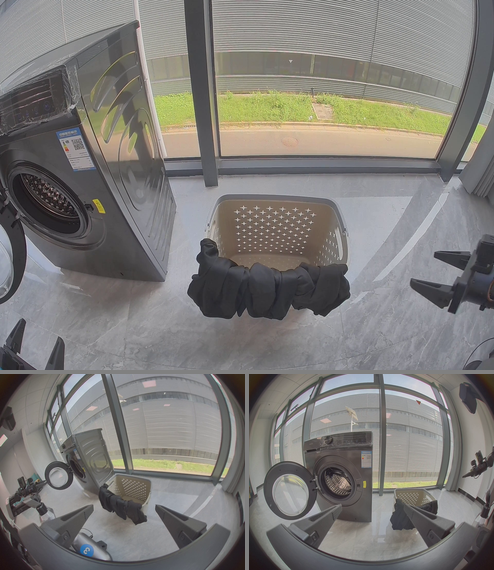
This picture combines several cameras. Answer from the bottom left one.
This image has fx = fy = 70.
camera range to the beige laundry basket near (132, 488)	66 cm
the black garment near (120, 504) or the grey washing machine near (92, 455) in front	the black garment
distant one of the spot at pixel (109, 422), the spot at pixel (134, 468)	the spot at pixel (134, 468)
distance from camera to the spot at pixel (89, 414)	89 cm
